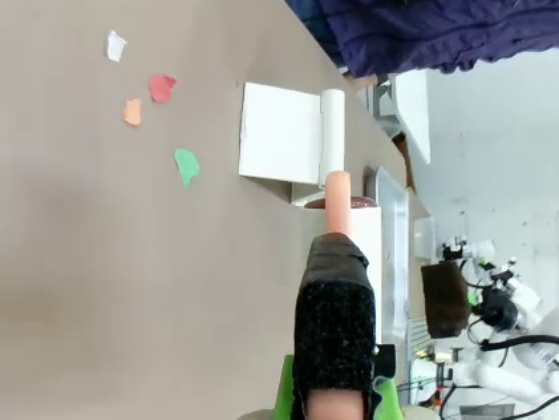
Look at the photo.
Measured from the camera, pixel column 387, row 403 is 115 millimeters away.
Checking pixel column 49, row 208 against pixel column 538, row 387, the one with less depth is pixel column 49, row 208.
Comparing pixel column 13, row 20 and pixel column 138, row 379, the more distant object is pixel column 138, row 379.
Pixel column 31, row 332 sits 255 millimeters from the camera.
Pixel column 49, row 241 appears at a camera distance of 274 millimeters.
Going straight from pixel column 13, row 20 to pixel column 387, row 403 covers 285 millimeters.
The real-world distance between pixel column 538, row 387 and pixel column 49, row 241 is approximately 2109 millimeters.
